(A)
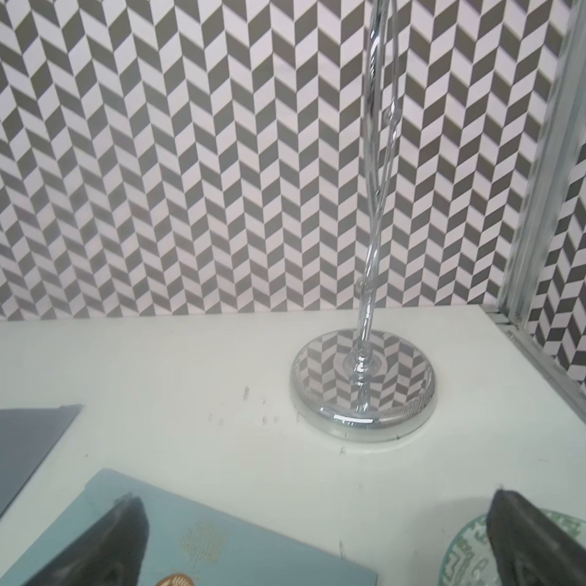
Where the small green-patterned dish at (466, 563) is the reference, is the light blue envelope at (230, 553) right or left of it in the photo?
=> left
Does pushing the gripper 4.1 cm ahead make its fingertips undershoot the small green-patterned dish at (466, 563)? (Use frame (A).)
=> yep
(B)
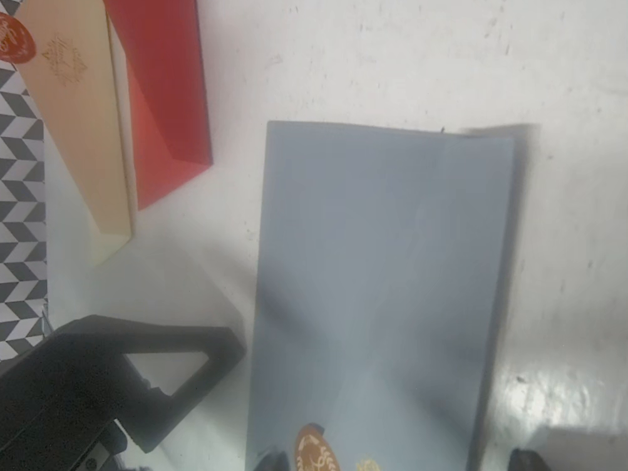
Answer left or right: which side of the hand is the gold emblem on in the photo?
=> left
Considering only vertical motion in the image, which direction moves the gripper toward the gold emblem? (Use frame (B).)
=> up
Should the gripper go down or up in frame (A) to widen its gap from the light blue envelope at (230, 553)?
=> up
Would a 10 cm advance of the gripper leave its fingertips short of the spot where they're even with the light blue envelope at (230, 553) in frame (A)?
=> nope
